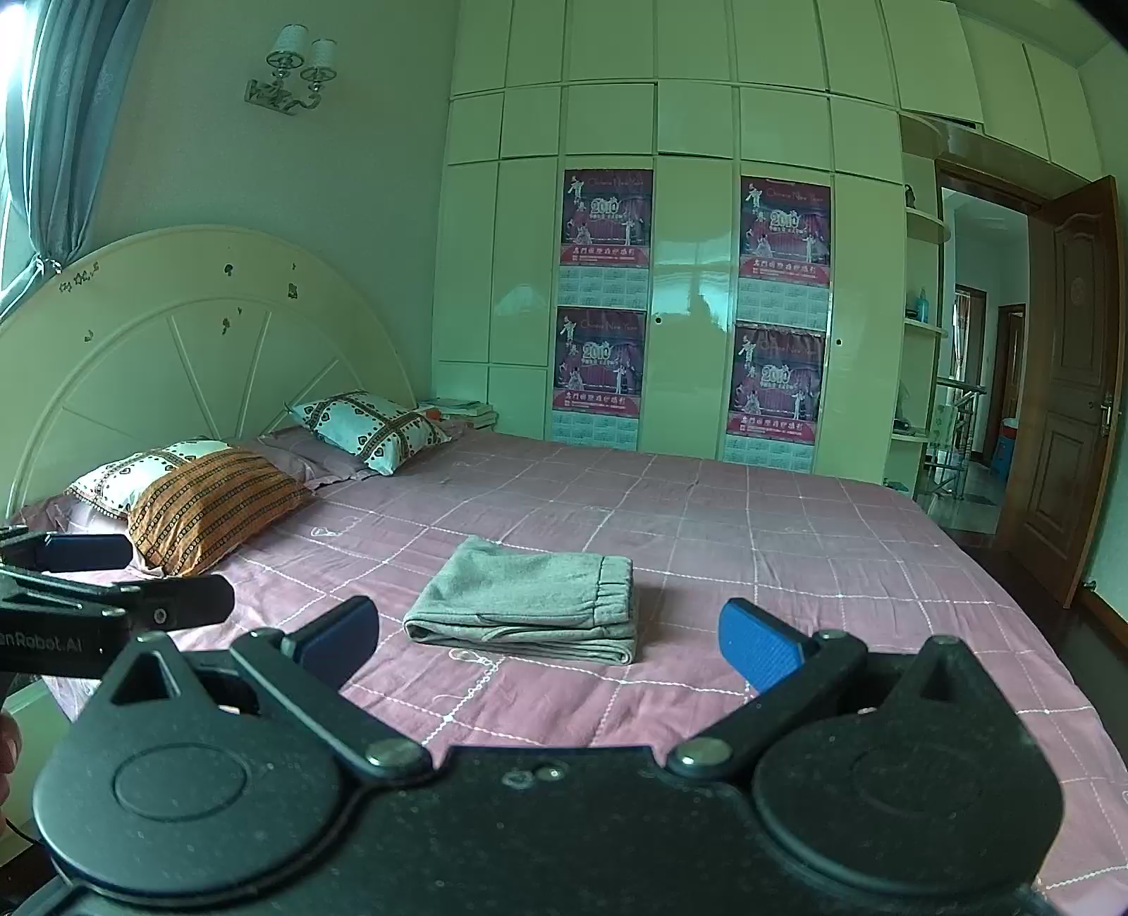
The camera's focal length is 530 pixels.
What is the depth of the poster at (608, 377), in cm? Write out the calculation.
Real size: about 36.8 cm
Opposite edges: (553, 374), (642, 380)
Size in the image = sqrt((642 - 553)^2 + (380 - 374)^2) = 89 px
Depth = focal length * real size / size in the image = 530 * 36.8 / 89 = 219.1 cm
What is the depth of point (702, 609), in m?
0.703
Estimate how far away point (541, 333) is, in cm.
212.5
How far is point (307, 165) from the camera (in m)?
1.301
